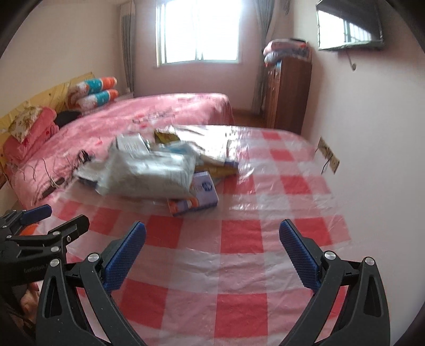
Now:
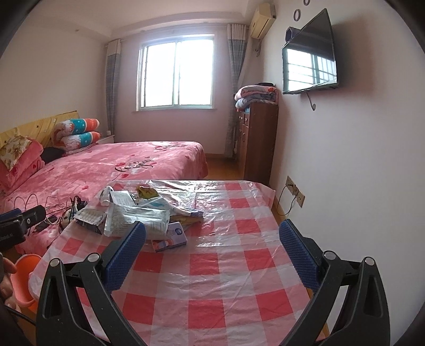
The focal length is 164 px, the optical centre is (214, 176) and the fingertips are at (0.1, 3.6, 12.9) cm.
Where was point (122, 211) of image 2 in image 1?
[127, 159]
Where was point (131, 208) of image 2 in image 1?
[140, 154]
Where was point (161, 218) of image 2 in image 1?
[183, 167]
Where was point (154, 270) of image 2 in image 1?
[169, 245]
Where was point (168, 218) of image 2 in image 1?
[193, 167]
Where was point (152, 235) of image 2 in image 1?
[168, 191]
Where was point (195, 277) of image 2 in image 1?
[229, 257]
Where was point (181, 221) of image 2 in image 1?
[210, 173]
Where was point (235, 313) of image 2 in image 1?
[282, 314]
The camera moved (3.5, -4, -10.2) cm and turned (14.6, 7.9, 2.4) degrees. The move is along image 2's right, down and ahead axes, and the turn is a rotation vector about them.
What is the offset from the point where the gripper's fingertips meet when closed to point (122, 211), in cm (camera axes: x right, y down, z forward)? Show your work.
Match in image 1: (127, 159)
Lens distortion: too large to triangulate
Depth ≈ 29.4 cm
Right of the camera ≈ -18.8 cm
Down from the camera ≈ 7.3 cm
From the fingertips = (right, down, depth) - fingertips = (-18.8, 7.3, 29.4) - (0.1, 3.6, 12.9) = (-18.9, 3.7, 16.5) cm
Is that point where the fingertips would close? no
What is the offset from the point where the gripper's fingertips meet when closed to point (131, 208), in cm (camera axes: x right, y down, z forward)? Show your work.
Match in image 1: (140, 154)
Lens distortion: too large to triangulate
Depth ≈ 31.8 cm
Right of the camera ≈ -18.0 cm
Down from the camera ≈ 6.9 cm
From the fingertips = (right, down, depth) - fingertips = (-18.0, 6.9, 31.8) - (0.1, 3.6, 12.9) = (-18.1, 3.3, 18.9) cm
Is that point where the fingertips would close? no
